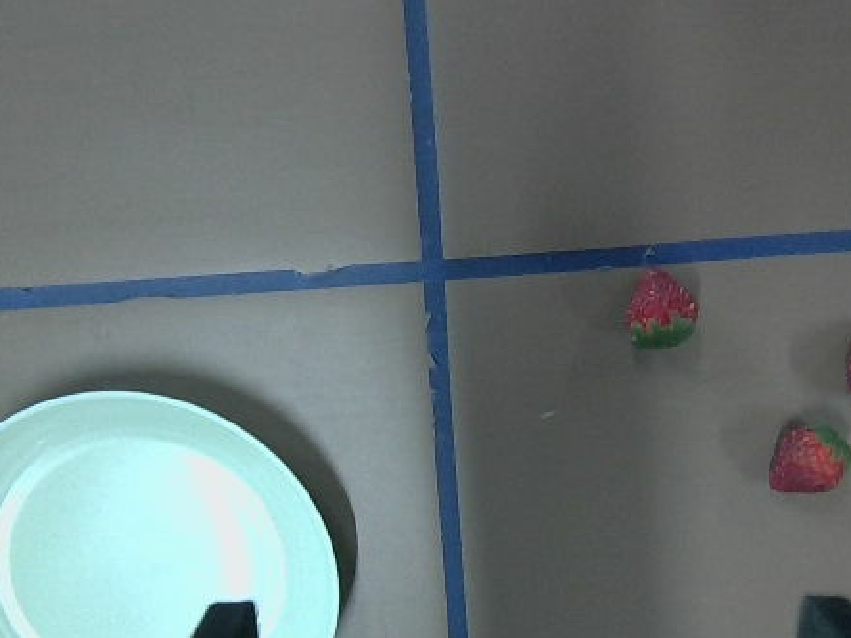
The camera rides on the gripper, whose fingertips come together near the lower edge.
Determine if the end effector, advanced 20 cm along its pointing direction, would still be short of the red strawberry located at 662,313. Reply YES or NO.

YES

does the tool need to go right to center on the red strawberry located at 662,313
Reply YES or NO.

YES

